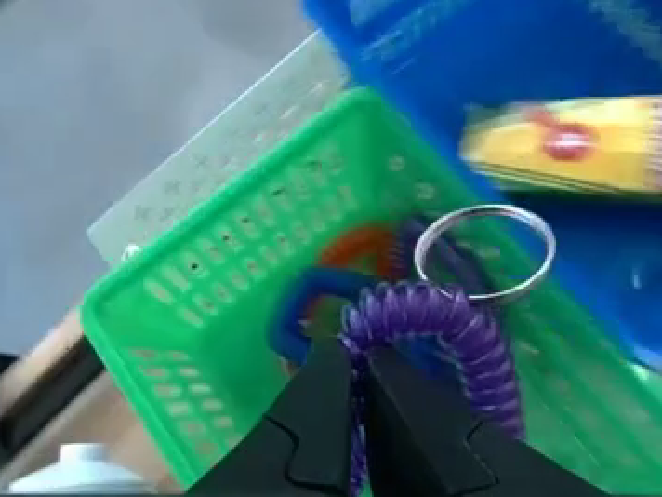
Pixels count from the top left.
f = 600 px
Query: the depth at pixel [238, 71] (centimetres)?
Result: 143.7 centimetres, roughly.
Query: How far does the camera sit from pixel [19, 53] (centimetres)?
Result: Estimated at 152.9 centimetres.
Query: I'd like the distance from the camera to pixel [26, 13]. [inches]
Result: I'd estimate 61.6 inches.
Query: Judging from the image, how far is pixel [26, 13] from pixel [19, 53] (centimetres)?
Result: My estimate is 11.9 centimetres.
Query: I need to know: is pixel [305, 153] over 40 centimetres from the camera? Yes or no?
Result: No
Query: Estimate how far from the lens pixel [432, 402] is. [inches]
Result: That's 3.1 inches.
